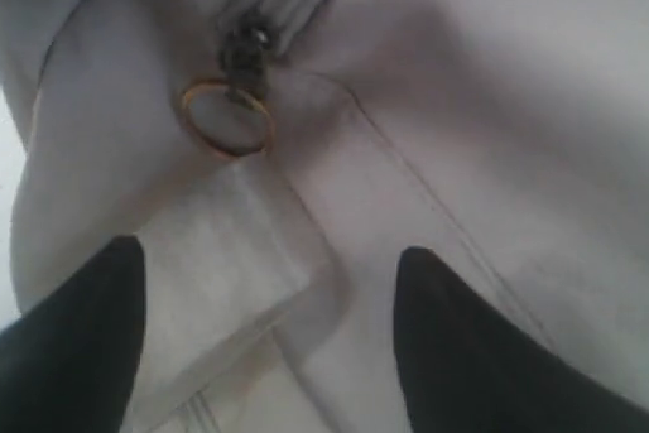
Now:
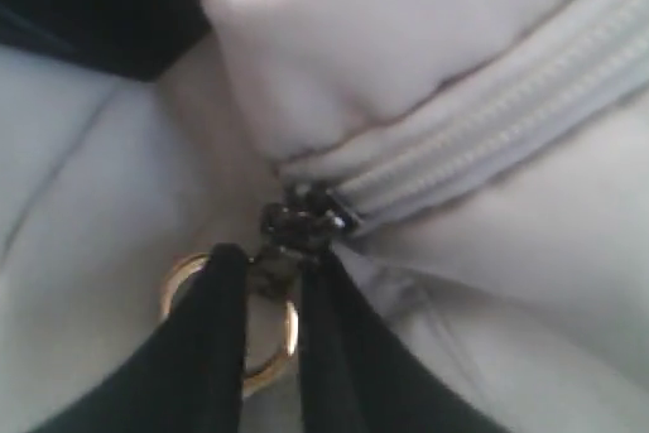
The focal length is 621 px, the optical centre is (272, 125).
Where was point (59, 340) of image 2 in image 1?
[89, 139]
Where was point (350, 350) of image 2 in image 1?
on the gripper
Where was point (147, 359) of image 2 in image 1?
on the gripper
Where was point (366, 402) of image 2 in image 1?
on the gripper
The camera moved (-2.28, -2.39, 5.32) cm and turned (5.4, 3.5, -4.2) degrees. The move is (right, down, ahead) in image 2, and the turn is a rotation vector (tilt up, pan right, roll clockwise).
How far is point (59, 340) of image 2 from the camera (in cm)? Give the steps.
Match in image 1: (89, 139)
Lens distortion: small
Without the rotation = (89, 139) rotated by (-5.4, -3.5, 4.2) degrees = (43, 183)
Shift in y = 183 - 340 = -157 px
Pixels from centre = 183 - 125 = 58 px
Depth = (focal length * move down - pixels from centre * move ahead) / shift = (621 * (-2.39) - 58 * 5.32) / (-157) = (-1484.19 - 308.56) / (-157) = -1792.75 / (-157) = 11.4 cm
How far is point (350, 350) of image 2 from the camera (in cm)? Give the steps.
Match in image 1: it moves with the camera, so can't triangulate
Depth by eye: about 8.1 cm
